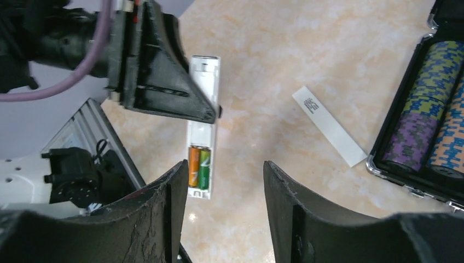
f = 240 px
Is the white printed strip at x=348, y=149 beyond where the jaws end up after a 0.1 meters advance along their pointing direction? yes
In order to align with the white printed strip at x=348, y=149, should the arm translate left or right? right
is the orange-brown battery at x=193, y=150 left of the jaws yes
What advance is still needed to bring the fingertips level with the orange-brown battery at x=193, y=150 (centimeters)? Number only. 6.6
